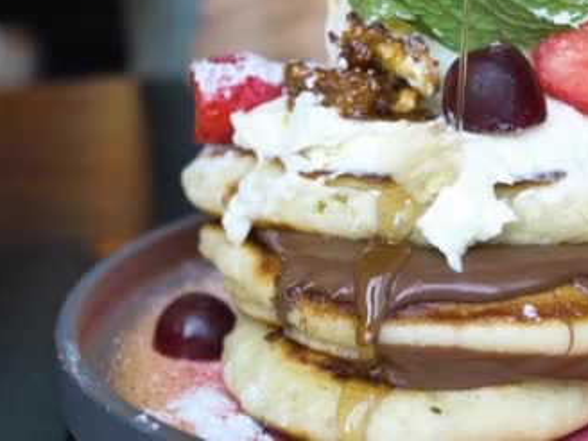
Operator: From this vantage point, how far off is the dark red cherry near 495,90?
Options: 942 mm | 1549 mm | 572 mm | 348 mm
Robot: 348 mm
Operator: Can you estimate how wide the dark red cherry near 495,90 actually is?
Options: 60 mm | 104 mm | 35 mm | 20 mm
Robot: 20 mm
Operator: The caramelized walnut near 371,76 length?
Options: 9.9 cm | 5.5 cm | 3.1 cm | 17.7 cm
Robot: 3.1 cm
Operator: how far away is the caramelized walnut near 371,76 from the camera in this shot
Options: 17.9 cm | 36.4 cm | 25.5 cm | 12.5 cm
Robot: 36.4 cm
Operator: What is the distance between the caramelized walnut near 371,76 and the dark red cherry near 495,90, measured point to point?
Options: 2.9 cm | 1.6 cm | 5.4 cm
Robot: 2.9 cm
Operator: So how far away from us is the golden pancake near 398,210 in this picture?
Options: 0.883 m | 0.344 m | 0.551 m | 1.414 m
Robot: 0.344 m
